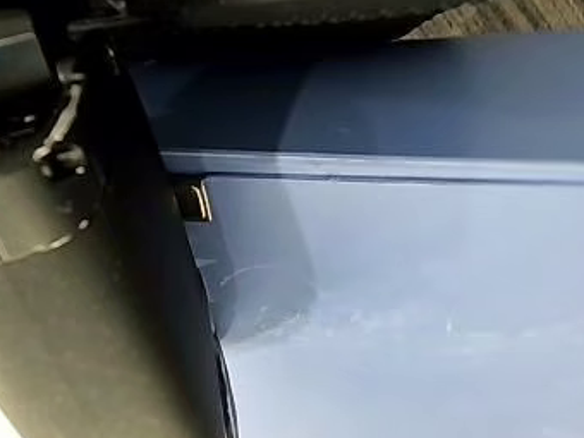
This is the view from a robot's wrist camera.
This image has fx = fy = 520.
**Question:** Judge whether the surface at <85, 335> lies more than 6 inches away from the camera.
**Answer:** no

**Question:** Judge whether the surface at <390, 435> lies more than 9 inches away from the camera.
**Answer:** no

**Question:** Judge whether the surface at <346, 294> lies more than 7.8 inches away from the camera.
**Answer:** no

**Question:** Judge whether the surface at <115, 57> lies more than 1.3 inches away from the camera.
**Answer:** yes

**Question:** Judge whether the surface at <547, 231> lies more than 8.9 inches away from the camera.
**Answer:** no

